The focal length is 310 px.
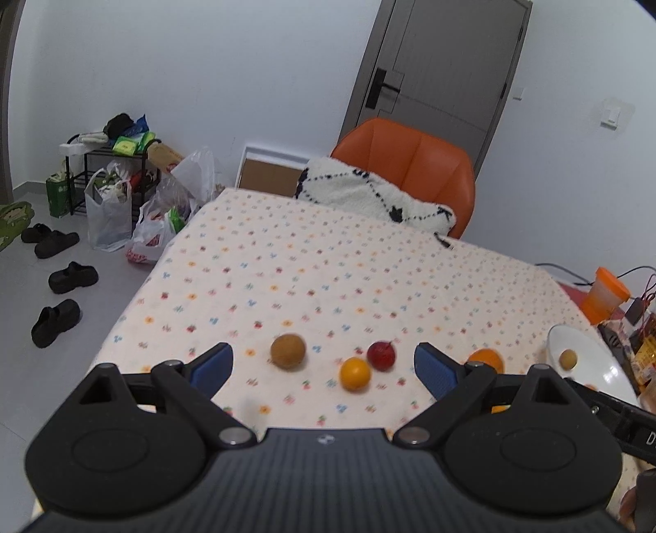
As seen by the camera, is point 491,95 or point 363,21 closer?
point 363,21

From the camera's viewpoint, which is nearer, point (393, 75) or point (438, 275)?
point (438, 275)

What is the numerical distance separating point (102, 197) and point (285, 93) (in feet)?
3.59

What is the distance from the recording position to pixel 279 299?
0.29m

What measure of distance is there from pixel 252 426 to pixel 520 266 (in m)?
0.62

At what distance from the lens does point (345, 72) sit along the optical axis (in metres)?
1.36

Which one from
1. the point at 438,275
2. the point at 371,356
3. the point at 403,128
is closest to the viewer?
the point at 371,356

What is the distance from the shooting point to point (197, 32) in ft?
3.80

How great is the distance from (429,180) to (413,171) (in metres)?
0.06

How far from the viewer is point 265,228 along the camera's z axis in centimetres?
39.9

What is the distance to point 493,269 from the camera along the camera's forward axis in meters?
0.51

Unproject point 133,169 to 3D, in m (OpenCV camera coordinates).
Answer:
(-1.091, -0.590, 1.402)

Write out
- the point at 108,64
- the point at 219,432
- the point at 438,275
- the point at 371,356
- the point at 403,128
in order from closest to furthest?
the point at 219,432
the point at 371,356
the point at 438,275
the point at 403,128
the point at 108,64

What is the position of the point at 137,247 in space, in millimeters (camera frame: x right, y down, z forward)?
(-892, -128, 1248)

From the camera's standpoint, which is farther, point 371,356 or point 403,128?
point 403,128

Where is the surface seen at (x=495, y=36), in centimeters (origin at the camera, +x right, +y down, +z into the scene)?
(99.9, -140.4, 117.8)

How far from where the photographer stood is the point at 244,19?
1150 mm

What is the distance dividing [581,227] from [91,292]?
212.3cm

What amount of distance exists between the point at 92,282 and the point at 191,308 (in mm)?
1308

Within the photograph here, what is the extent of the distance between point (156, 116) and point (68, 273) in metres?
1.01

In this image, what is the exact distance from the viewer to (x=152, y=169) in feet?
4.87

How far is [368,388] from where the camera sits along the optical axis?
0.760 ft

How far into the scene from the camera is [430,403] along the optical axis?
23.0cm
